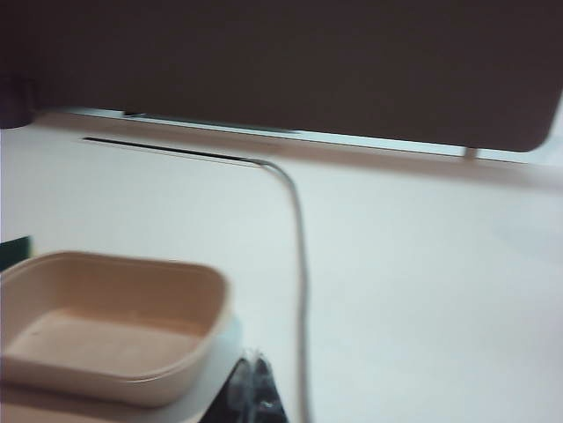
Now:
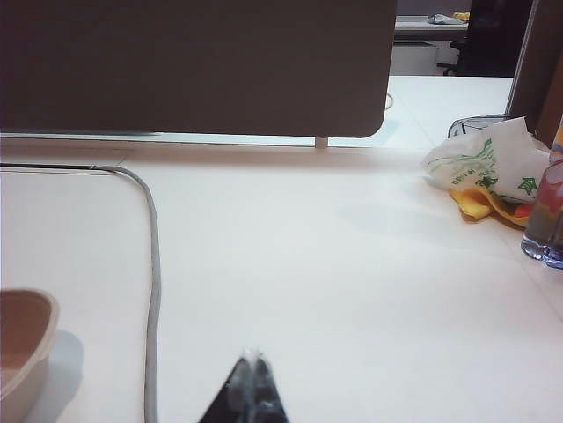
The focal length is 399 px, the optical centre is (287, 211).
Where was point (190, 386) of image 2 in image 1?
[344, 385]
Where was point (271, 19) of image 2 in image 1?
[436, 22]
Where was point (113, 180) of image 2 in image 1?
[261, 172]
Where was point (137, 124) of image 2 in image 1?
[283, 121]
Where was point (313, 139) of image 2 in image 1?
[463, 149]
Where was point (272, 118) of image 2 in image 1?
[419, 124]
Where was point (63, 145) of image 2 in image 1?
[217, 136]
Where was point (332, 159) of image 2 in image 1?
[481, 172]
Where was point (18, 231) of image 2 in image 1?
[184, 210]
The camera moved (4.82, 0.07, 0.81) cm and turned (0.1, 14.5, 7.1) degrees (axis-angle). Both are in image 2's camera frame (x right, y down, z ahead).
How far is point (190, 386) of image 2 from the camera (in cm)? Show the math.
In image 1: (344, 385)
Lens distortion: small
With the camera's turn undone = (344, 385) rotated by (-0.1, -14.5, -7.1) degrees = (264, 382)
Shift in x = 264 − 190 = 74 px
Pixels from centre = 264 − 287 = -23 px
Depth = (focal length × move right − pixels from centre × move ahead) ÷ shift = (399 × 4.82 − (-23) × 0.81) ÷ 74 = (1923.18 − (-18.63)) ÷ 74 = 1941.81 ÷ 74 = 26.2 cm
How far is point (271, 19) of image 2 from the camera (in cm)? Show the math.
In image 1: (436, 22)
Lens distortion: small
With the camera's turn undone = (436, 22) rotated by (-0.1, -14.5, -7.1) degrees = (306, 23)
Shift in x = 306 − 271 = 35 px
Pixels from centre = 306 − 287 = 19 px
Depth = (focal length × move right − pixels from centre × move ahead) ÷ shift = (399 × 4.82 − 19 × 0.81) ÷ 35 = (1923.18 − 15.39) ÷ 35 = 1907.79 ÷ 35 = 54.5 cm
